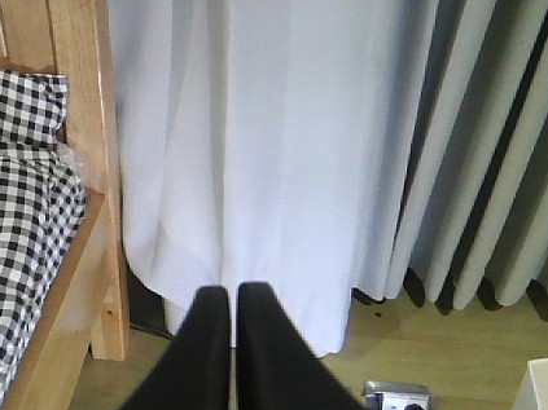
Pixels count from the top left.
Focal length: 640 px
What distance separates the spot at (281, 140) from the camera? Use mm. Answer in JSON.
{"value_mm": 1013}
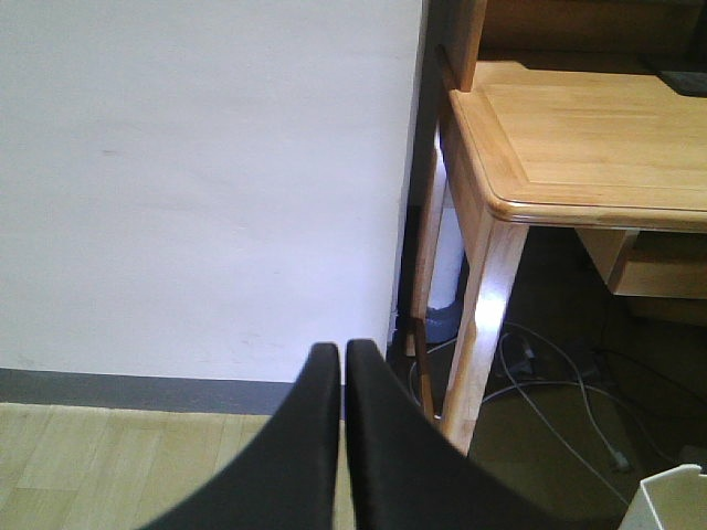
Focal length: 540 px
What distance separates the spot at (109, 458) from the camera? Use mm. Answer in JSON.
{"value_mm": 1083}
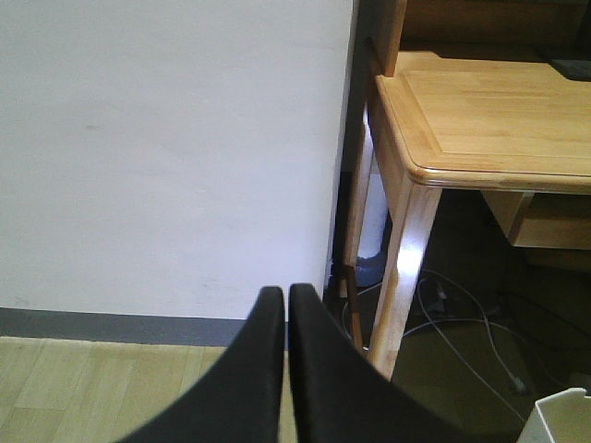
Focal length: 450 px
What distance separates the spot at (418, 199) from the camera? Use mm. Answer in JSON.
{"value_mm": 572}
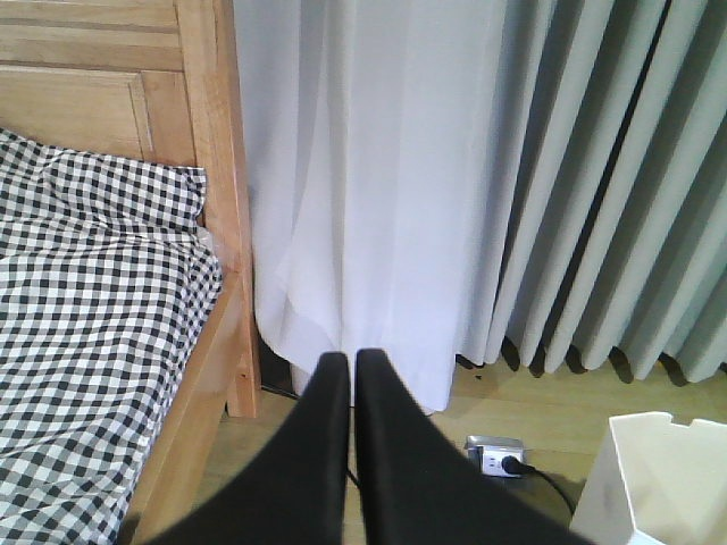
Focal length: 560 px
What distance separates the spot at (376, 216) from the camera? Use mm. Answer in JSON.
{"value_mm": 990}
